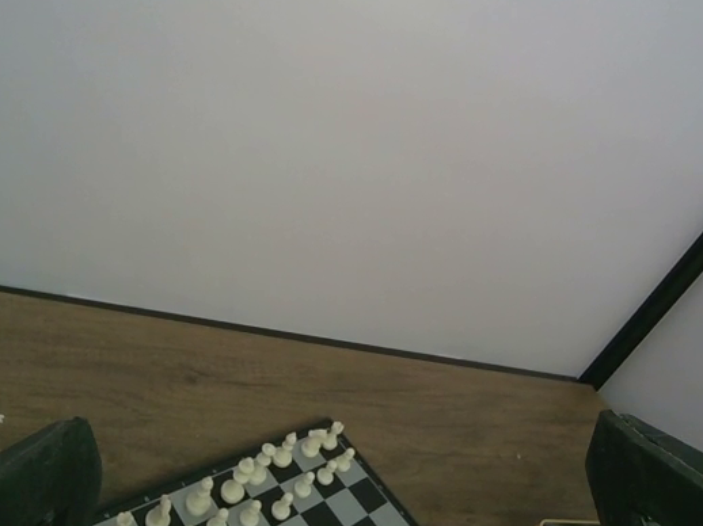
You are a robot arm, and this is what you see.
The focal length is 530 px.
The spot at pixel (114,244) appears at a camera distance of 23.0 inches.
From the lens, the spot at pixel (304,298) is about 27.8 inches away.
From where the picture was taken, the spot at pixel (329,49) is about 21.1 inches away.
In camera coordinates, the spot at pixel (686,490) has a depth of 2.8 inches.
